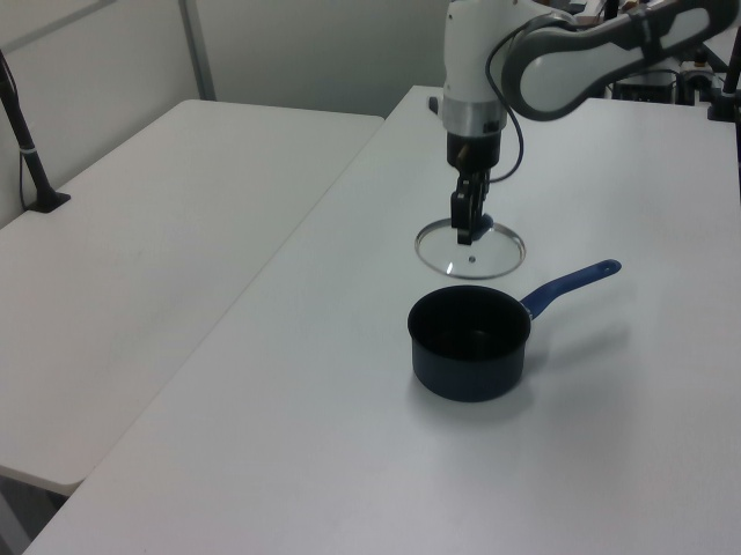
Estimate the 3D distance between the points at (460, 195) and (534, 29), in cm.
23.6
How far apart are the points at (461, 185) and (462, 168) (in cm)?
2.5
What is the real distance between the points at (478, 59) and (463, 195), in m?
0.182
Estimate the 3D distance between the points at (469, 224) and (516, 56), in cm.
26.3
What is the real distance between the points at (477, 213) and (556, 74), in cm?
32.1
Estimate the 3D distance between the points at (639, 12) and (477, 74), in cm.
20.2
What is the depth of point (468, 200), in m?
0.960
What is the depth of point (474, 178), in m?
0.976
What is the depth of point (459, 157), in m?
0.964
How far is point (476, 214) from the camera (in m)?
1.076
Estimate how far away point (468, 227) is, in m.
0.993
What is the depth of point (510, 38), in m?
0.875
